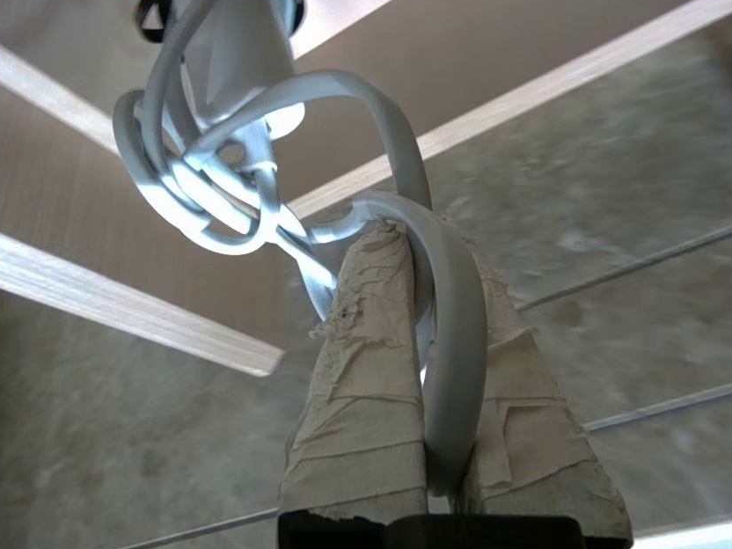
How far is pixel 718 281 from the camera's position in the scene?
0.323m

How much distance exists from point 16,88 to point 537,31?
0.856 feet

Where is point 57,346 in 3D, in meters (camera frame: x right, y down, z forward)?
(-0.356, 0.083, 0.662)

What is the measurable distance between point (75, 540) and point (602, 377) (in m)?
0.488

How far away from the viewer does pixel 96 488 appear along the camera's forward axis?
53.7cm

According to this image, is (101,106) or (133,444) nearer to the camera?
(101,106)

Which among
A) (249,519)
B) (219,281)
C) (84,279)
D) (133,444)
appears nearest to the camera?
(84,279)

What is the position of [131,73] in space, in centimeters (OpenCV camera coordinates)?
(-12.8, -11.0, 31.2)

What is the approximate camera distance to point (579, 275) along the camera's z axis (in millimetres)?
370

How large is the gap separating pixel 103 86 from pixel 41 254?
0.096m

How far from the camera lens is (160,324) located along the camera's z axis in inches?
12.00

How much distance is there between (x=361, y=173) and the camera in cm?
34.2

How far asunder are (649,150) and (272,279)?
26.6cm

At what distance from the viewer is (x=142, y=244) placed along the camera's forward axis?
0.301 metres

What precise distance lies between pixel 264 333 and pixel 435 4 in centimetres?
23.2

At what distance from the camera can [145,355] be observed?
57.5 centimetres

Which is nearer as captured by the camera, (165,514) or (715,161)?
(715,161)

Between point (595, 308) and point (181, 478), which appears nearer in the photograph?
point (595, 308)

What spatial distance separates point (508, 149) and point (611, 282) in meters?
0.136

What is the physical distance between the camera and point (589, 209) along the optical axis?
15.07 inches

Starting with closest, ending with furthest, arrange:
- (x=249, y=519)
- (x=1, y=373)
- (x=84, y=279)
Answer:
(x=84, y=279)
(x=249, y=519)
(x=1, y=373)

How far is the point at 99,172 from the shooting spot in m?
0.293

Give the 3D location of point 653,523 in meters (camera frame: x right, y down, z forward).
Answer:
(0.153, 0.132, 0.299)
